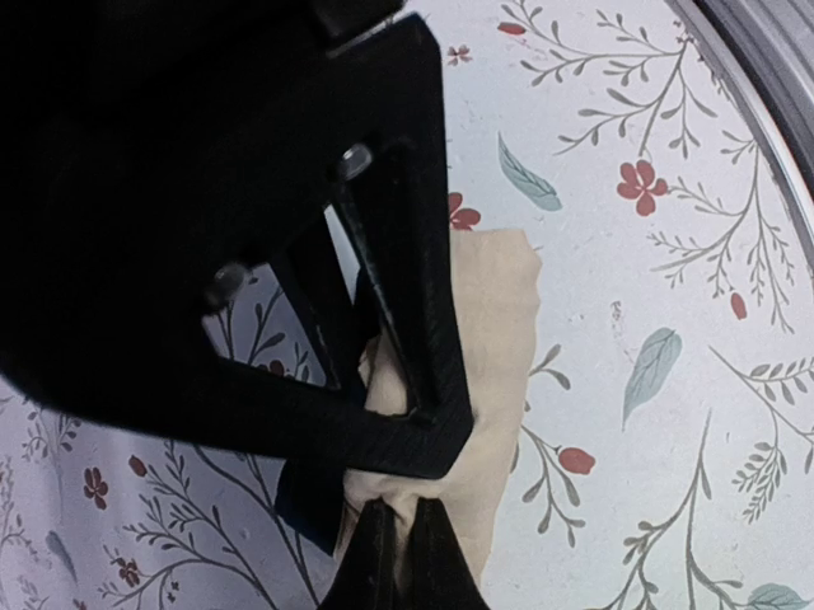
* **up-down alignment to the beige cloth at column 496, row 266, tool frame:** 5 cm up
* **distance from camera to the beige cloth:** 9 cm
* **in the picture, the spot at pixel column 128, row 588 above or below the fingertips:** below
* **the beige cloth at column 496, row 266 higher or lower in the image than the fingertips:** higher
